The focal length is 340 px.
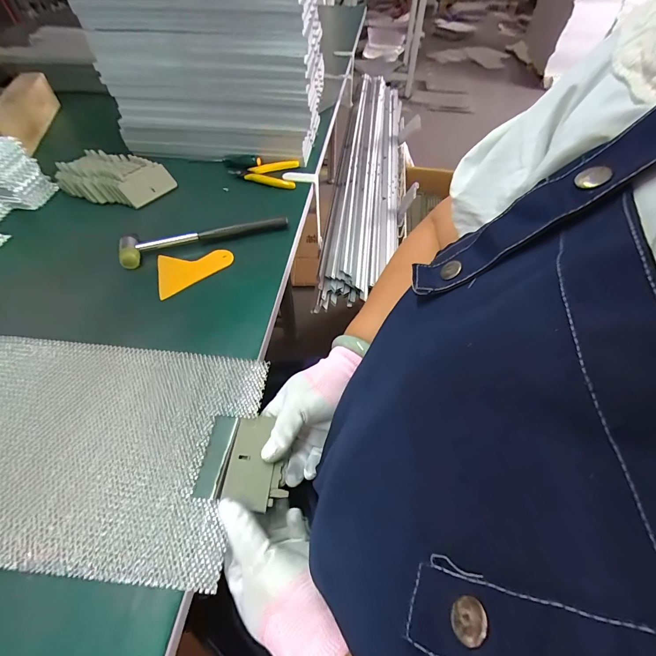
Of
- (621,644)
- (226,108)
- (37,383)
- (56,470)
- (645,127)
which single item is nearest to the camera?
(621,644)

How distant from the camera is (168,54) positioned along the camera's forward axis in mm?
529

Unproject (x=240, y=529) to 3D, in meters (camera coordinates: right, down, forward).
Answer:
(-0.067, 0.155, 0.260)

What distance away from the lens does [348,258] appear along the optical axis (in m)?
0.681

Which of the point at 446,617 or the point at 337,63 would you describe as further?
the point at 337,63

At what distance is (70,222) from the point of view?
540mm

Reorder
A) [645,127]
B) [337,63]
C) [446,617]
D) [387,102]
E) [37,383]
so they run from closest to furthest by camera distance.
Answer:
1. [446,617]
2. [645,127]
3. [37,383]
4. [337,63]
5. [387,102]

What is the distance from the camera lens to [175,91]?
1.838ft

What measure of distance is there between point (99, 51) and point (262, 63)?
27.1 centimetres

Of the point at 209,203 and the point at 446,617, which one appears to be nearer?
the point at 446,617

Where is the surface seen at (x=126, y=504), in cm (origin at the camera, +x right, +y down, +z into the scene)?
(-17.2, 15.1, 28.8)

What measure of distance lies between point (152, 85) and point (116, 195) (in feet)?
0.643

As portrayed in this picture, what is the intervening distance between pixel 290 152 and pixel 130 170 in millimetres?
268

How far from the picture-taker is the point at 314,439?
349 mm

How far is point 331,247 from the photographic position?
2.272 ft

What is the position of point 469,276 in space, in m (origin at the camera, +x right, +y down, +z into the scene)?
(0.084, -0.031, 0.201)

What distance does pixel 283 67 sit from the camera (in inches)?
20.19

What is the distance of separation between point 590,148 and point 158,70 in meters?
0.644

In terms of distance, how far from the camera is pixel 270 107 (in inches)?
21.71

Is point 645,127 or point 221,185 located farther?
point 221,185

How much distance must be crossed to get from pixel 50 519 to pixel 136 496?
6.5 cm

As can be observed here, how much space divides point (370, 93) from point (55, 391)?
1.278 meters

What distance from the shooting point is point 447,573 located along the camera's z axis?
13.5 centimetres
